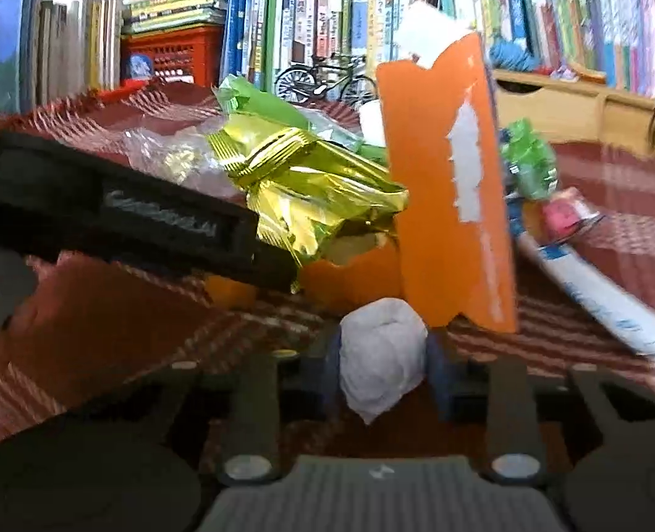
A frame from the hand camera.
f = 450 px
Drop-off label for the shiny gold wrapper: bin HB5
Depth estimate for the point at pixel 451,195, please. The camera is 19.5 centimetres from the point at pixel 451,195.
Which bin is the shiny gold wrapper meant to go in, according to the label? Bin HB5
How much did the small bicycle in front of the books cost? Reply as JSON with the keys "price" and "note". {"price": null, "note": "The photo does not show what the bicycle cost, so I can't tell."}
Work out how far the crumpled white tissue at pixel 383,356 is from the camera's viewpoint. About 12.0 centimetres from the camera.
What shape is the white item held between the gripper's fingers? A rounded, crumpled wad
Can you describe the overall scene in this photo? A dark gripper reaches toward a pile of crumpled wrappers, orange card-like pieces and a wadded white item on a reddish-brown striped cloth. Behind the pile are rows of books, a red plastic basket and a small model bicycle.
